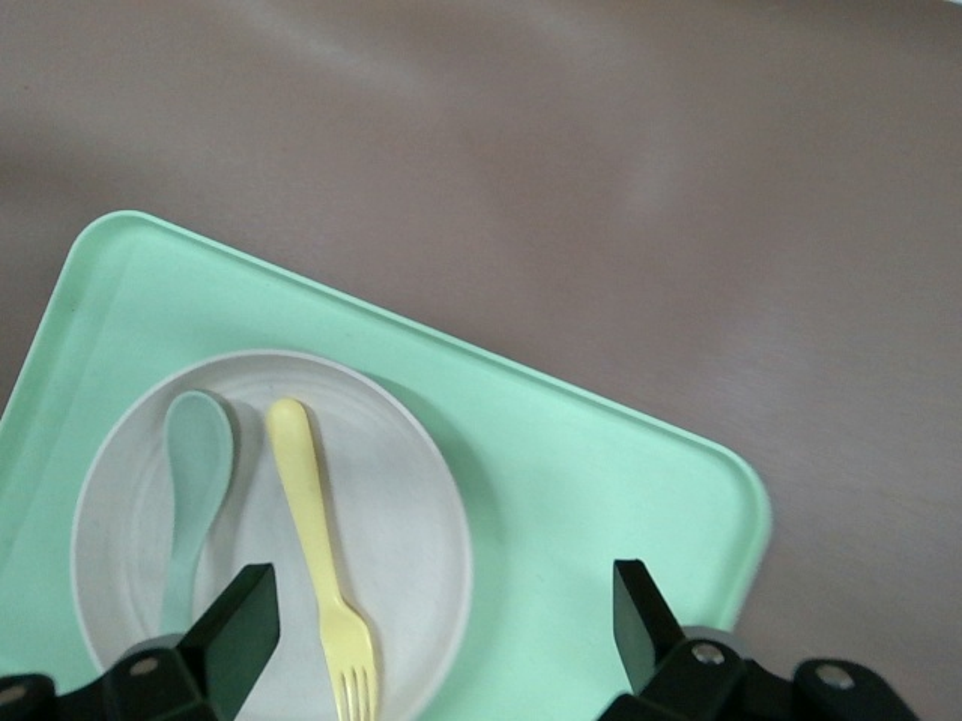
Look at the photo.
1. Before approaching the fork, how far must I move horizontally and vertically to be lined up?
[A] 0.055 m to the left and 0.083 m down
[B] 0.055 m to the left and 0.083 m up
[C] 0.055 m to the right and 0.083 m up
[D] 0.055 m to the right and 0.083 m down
A
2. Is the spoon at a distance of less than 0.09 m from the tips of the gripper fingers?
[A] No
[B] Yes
A
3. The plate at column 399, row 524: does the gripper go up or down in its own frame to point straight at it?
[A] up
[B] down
B
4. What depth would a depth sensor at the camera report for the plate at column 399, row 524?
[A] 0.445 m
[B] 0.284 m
B
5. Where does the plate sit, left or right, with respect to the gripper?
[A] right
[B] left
B
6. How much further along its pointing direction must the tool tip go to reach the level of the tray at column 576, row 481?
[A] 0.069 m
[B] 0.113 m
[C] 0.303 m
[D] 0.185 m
B
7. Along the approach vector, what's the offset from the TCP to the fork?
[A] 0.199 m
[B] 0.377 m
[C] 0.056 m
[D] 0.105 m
D
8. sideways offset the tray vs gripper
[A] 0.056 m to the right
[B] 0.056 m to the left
A
